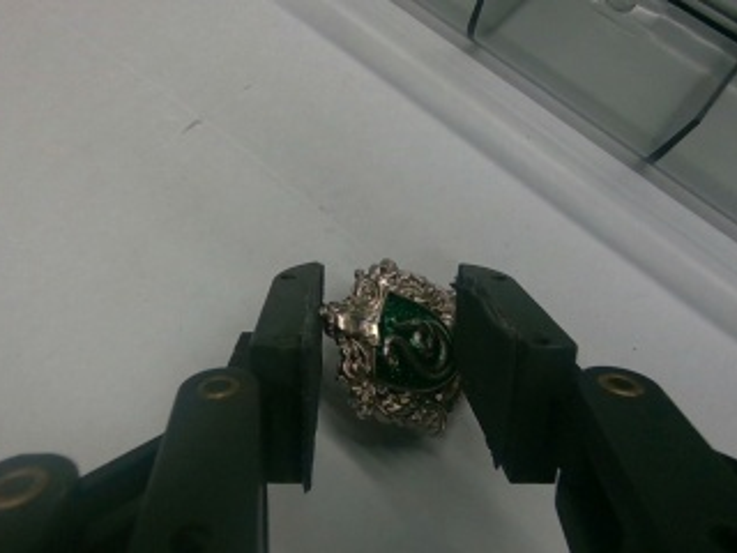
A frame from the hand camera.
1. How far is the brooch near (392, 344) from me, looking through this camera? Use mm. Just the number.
91
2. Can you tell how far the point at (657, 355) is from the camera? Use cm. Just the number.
12.5
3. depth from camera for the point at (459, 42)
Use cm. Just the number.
15.3
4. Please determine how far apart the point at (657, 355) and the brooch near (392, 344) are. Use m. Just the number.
0.074
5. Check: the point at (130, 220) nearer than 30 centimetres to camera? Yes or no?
Yes
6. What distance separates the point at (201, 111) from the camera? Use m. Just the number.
0.135
